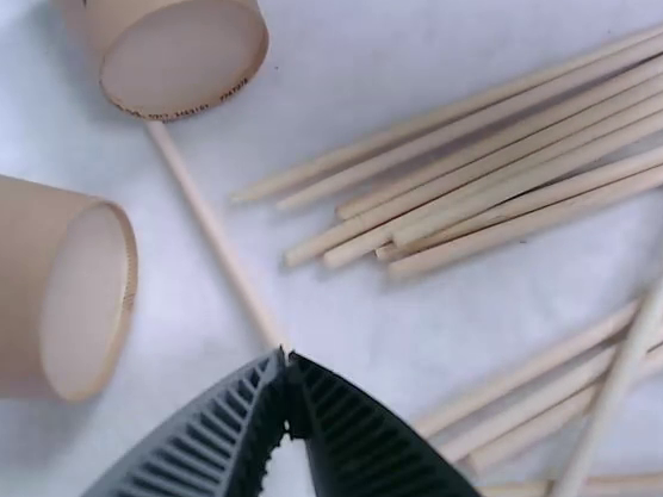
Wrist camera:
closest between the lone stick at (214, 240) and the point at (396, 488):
The point at (396, 488)
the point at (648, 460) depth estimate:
140 millimetres
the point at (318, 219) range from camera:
170 millimetres
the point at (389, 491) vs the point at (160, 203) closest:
The point at (389, 491)
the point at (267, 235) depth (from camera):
170 millimetres
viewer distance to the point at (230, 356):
158 millimetres
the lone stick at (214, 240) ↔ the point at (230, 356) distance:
38 millimetres
